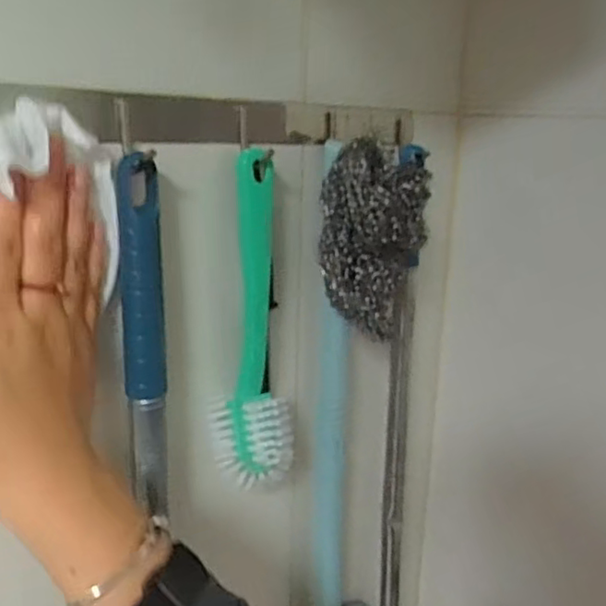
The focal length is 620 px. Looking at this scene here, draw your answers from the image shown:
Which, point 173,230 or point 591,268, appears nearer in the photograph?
point 173,230

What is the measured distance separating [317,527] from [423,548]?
214 millimetres

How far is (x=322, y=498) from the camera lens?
0.501m

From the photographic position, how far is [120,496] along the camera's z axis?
300 mm

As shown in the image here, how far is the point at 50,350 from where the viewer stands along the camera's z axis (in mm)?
295

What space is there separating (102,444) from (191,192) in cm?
15.5

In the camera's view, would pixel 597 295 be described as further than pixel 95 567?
Yes

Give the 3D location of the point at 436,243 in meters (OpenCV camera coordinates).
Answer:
(0.123, -0.054, 0.569)

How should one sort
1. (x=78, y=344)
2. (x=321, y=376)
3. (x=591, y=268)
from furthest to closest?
(x=591, y=268), (x=321, y=376), (x=78, y=344)

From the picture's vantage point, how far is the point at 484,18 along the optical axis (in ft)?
1.662

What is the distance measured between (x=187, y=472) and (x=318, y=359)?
0.408ft

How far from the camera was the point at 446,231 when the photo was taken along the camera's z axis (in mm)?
569

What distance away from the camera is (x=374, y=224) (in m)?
0.394

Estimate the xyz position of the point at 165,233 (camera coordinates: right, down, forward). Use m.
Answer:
(-0.083, -0.042, 0.378)

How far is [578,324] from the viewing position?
24.54 inches

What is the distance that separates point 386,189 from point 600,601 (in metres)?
0.480

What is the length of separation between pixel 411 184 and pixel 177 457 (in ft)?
0.762

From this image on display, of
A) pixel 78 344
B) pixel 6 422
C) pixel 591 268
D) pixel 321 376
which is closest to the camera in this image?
pixel 6 422

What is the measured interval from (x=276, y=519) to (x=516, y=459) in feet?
0.971

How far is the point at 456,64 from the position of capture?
53.2 centimetres

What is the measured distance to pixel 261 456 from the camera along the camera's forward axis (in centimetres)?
40.1

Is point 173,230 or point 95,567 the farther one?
point 173,230

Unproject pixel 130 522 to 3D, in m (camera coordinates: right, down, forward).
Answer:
(-0.081, 0.103, 0.297)
